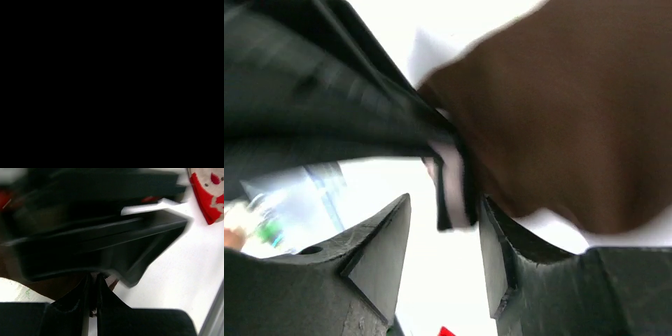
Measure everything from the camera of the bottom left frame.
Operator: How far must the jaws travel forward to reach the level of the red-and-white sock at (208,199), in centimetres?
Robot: 13.9 cm.
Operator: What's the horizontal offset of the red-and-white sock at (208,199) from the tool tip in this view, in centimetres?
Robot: Right 17.0 cm.
